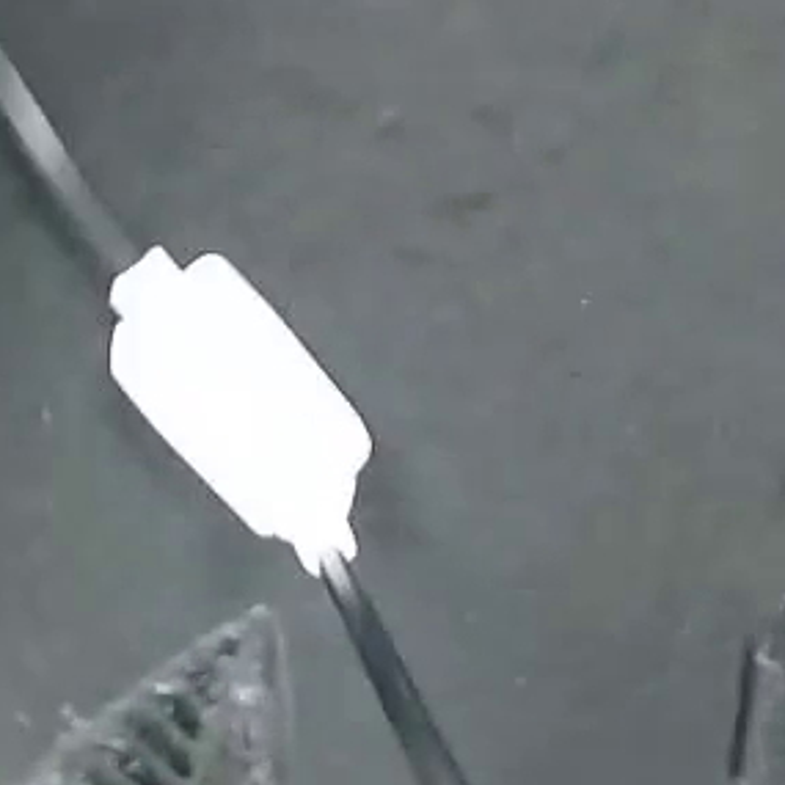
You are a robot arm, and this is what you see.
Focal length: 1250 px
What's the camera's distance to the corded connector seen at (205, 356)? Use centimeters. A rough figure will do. 25
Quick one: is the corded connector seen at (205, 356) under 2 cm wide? No
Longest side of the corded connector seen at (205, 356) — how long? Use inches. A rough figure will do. 3
